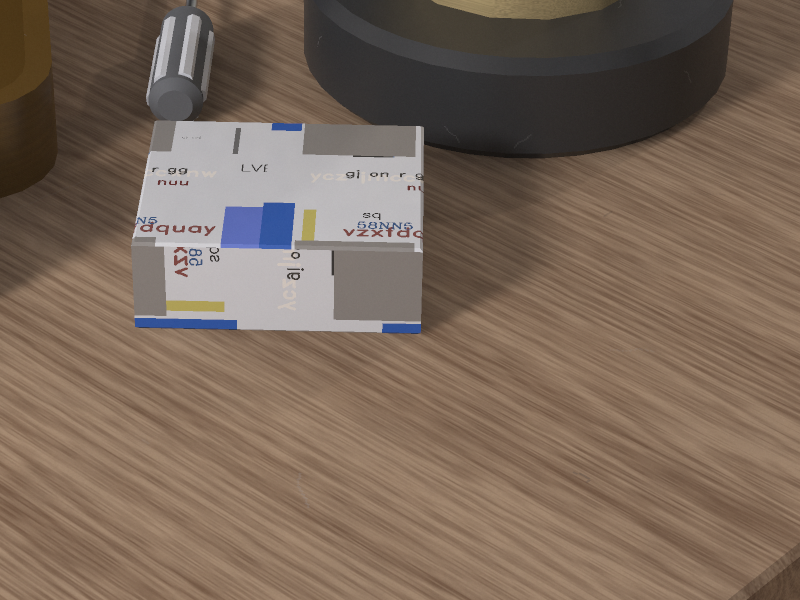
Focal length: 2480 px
distance from the screwdriver at <181, 64> to the box at <280, 228> in m? Format: JSON
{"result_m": 0.118}

Can you estimate how far the spot at <73, 320> is from the spot at <212, 317> in m? Format: JSON
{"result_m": 0.039}

At what distance from the camera does the box at <280, 228> appear in m? Format: JSON
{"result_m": 0.676}

